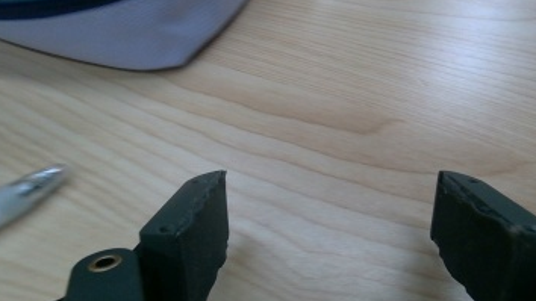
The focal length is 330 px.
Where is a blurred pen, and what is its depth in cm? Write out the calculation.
Pixel: (18, 195)
Opposite edges: (13, 181), (29, 209)
Size in the image = √((29 − 13)² + (209 − 181)²) = 32 px
Actual size ≈ 1.1 cm
Depth = focal length × actual size / size in the image = 330 × 1.1 / 32 = 11.3 cm
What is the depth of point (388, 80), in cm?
15.1
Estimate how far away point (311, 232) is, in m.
0.113
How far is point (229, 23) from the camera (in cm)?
17.8
